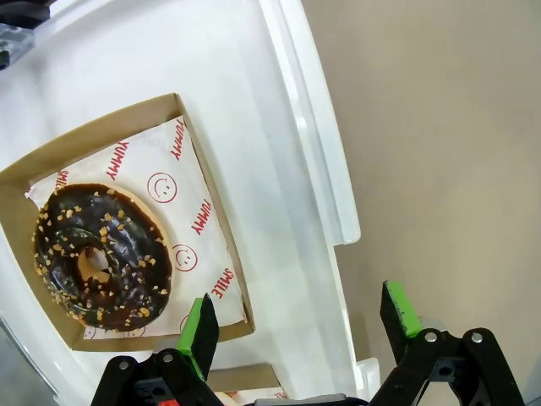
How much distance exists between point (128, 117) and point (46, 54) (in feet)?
0.23

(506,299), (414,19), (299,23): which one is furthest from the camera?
(506,299)

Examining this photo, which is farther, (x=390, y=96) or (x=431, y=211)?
(x=431, y=211)

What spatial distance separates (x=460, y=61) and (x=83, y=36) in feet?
0.73

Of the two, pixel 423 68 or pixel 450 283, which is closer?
pixel 423 68

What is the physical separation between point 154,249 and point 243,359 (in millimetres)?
106

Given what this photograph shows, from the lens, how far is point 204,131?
0.15 m

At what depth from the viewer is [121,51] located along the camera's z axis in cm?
13.4

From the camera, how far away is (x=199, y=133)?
0.497 ft

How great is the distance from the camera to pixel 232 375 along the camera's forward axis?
0.633 feet

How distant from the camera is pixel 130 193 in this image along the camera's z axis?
150 mm

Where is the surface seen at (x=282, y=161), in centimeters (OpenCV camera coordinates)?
(0.7, -2.4, 15.8)

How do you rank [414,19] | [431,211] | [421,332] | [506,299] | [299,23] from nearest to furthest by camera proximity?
[421,332], [299,23], [414,19], [431,211], [506,299]

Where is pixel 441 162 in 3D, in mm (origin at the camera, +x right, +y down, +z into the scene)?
(108, -28, 172)

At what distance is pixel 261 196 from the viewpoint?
0.16 m

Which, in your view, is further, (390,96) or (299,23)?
(390,96)

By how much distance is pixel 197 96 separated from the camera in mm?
147

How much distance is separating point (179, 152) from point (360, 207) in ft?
0.35

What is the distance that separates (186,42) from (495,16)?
0.682 ft

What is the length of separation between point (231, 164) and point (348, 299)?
11.8 centimetres

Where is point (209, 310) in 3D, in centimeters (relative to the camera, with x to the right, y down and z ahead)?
(-2.8, 4.8, 13.7)

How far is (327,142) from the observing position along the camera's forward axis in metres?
0.14

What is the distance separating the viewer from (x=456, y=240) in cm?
18.8
